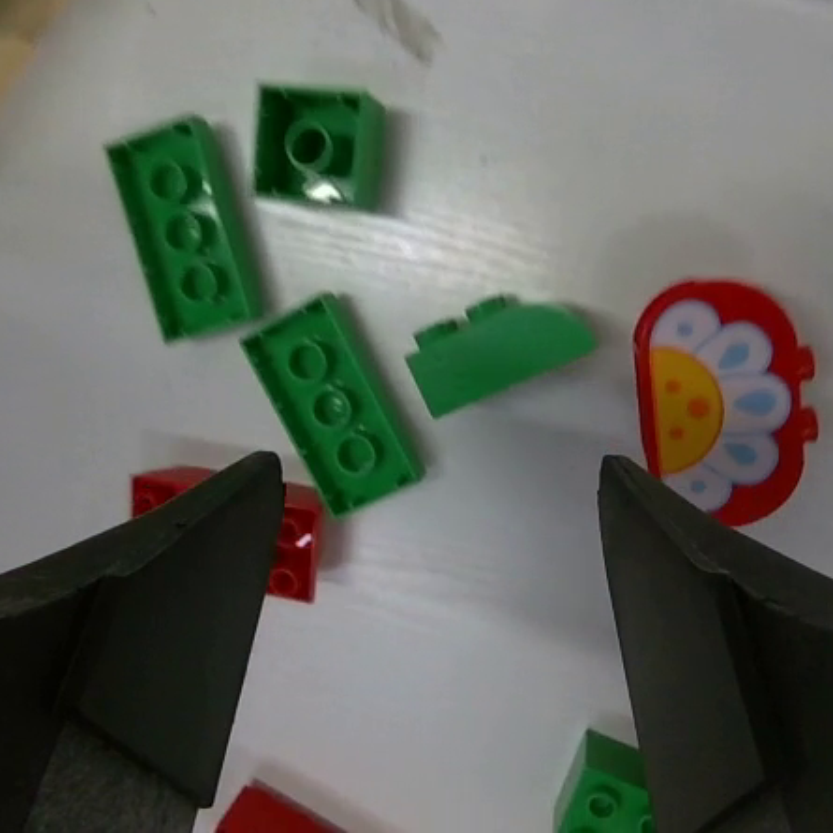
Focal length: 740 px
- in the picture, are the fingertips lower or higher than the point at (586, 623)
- In the picture, the fingertips appear higher than the point at (586, 623).
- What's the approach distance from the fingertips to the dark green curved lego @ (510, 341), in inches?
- Still 2.0 inches.
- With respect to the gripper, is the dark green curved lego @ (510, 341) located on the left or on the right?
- The answer is right.
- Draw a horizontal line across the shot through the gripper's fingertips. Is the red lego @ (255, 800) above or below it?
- In the shot, the red lego @ (255, 800) is below the gripper's fingertips.
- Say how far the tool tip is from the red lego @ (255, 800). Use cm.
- I'd put it at 17.7 centimetres.
